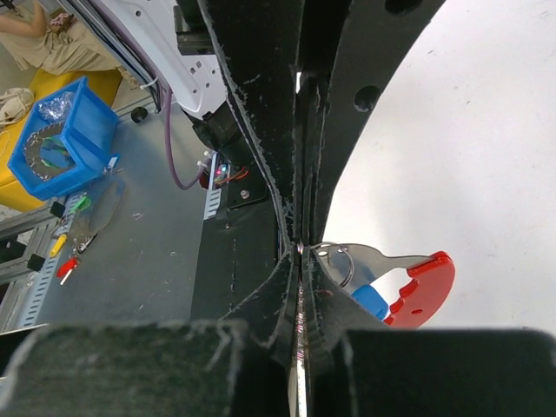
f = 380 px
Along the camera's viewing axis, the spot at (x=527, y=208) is 384 millimeters out.
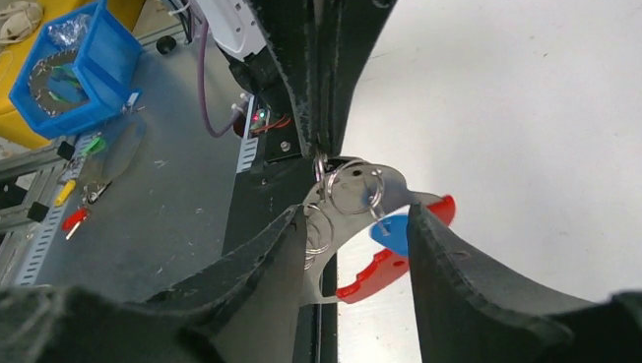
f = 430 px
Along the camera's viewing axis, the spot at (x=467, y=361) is 65 millimeters out.
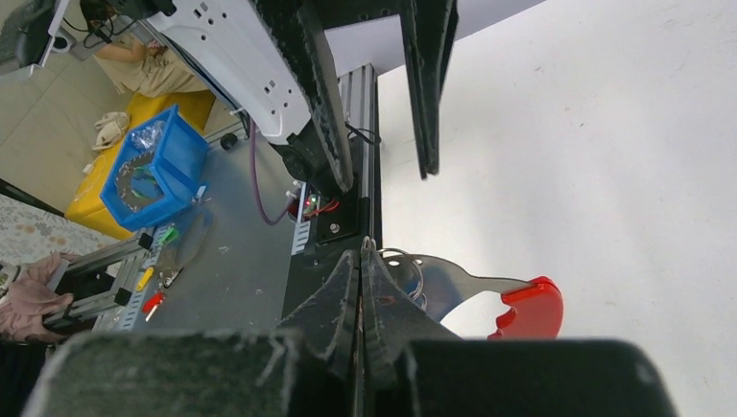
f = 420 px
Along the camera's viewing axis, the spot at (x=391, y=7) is 181 millimeters out.
